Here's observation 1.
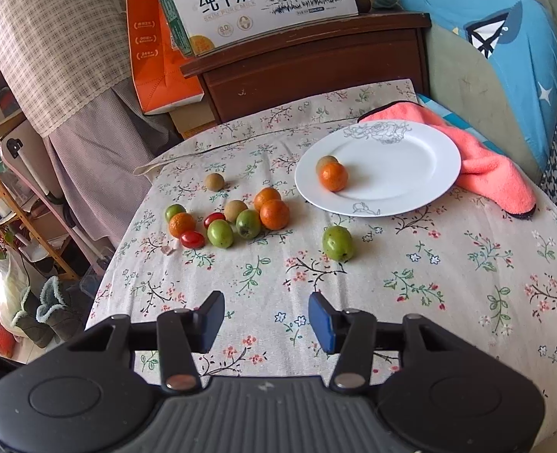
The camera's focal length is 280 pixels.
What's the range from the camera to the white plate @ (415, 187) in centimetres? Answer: 27.6 cm
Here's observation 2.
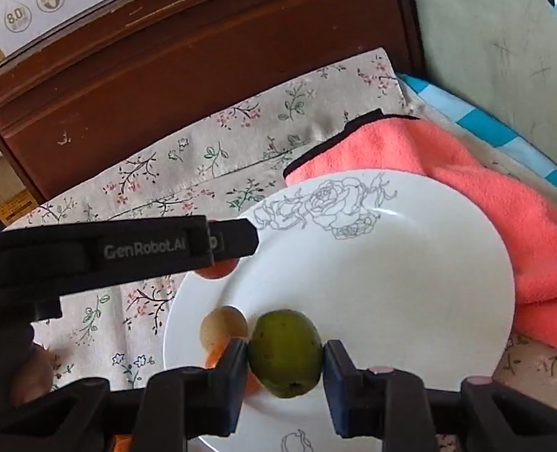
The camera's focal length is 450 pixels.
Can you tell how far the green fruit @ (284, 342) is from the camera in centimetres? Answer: 13.1 cm
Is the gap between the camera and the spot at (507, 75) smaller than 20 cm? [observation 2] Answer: no
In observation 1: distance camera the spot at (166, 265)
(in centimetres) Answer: 31.2 cm
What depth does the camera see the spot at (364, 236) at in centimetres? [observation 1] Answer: 26.1 cm
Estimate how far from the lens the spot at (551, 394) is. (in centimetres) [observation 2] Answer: 17.9 cm
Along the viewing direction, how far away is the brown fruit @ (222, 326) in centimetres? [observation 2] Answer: 23.9 cm
